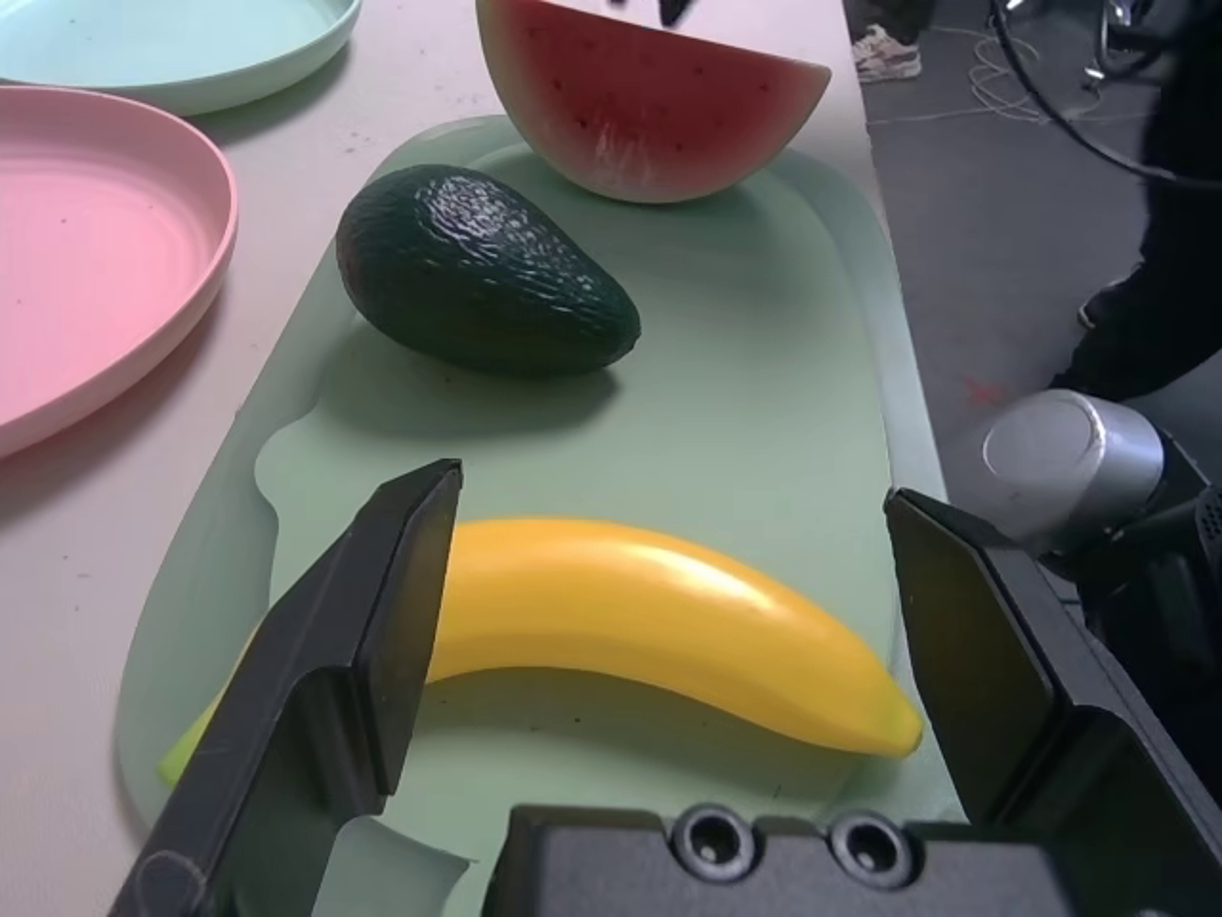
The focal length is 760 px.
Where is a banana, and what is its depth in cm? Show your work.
Location: (652, 623)
Endpoints: (675, 694), (700, 547)
Size in pixels = sqrt((700 - 675)^2 + (694 - 547)^2) = 149 px
Physical size: about 3.3 cm
Depth = focal length * physical size / size in pixels = 760 * 3.3 / 149 = 16.8 cm
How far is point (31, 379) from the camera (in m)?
0.234
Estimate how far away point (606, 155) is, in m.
0.301
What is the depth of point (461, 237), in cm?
21.7
